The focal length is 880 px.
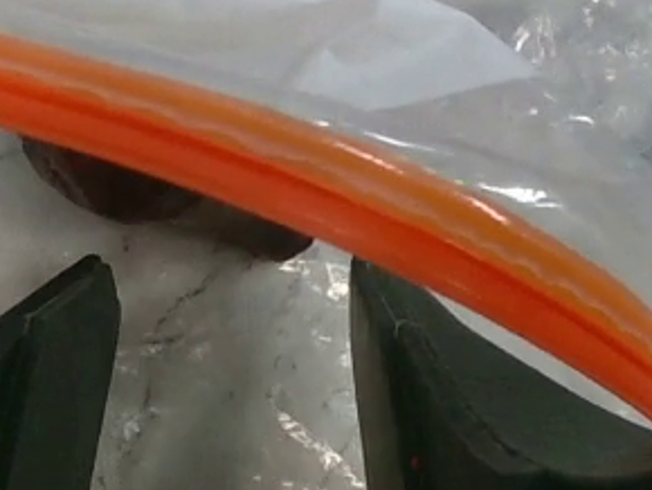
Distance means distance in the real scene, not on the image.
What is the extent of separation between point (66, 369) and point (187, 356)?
47 mm

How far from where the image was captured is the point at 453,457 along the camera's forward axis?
0.075 metres

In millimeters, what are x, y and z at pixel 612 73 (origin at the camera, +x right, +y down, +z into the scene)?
(78, -47, 240)

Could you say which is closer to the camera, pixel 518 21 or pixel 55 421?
pixel 55 421

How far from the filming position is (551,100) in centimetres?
22.3

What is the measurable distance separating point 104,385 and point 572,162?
0.133 m

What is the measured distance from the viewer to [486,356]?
0.330 feet

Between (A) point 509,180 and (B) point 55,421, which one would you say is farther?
(A) point 509,180

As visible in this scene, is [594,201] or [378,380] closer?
[378,380]

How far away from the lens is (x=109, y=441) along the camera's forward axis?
14.8cm

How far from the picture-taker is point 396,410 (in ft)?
0.346

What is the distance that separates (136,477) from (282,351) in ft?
0.117

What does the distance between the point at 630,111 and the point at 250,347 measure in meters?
0.133

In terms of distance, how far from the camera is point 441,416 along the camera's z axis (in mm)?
82

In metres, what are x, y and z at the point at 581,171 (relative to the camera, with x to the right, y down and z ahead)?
(0.063, -0.018, 0.222)

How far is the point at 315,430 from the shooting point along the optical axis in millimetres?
169

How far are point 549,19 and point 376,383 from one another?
14.6 centimetres

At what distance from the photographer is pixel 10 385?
0.299ft

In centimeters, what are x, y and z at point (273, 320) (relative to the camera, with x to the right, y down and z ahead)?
(-1.0, 1.4, 16.9)

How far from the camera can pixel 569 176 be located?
0.219 metres

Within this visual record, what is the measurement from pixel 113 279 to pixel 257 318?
0.096 feet
